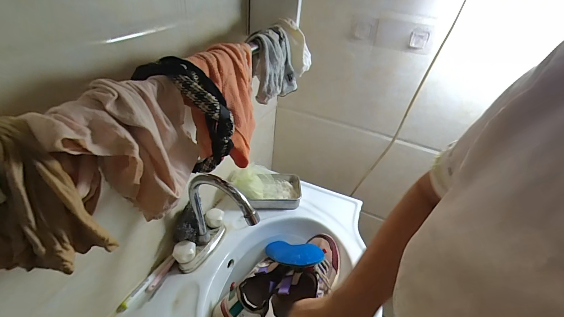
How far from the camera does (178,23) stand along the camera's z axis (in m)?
0.43

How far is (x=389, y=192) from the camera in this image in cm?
94.4

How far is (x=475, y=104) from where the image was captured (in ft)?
2.30

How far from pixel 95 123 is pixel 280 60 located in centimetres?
31.9

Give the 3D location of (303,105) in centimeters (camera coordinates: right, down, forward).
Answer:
(6.1, -15.3, 81.0)

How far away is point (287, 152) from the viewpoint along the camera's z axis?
99.7 cm

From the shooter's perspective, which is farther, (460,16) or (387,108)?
(387,108)

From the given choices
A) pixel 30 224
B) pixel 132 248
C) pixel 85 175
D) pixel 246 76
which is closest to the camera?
pixel 30 224

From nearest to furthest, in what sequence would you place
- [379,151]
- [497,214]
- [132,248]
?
[497,214]
[132,248]
[379,151]

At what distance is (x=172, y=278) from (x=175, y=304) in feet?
0.17

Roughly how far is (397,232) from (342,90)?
19.67 inches

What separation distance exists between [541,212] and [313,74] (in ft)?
2.05

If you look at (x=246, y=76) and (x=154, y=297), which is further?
(x=154, y=297)

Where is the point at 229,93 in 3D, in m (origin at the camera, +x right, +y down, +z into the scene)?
(-0.072, -0.089, 0.384)

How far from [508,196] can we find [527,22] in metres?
0.61

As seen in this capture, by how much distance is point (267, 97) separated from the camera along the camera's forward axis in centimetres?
48.6

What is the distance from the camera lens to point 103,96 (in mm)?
241

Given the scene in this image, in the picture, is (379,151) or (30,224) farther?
(379,151)

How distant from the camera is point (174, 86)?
30.6 cm

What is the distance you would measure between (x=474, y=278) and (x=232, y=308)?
413 mm

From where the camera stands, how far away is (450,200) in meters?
0.24

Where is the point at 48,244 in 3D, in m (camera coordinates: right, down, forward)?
(-0.172, 0.064, 0.208)

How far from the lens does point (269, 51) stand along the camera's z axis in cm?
47.2
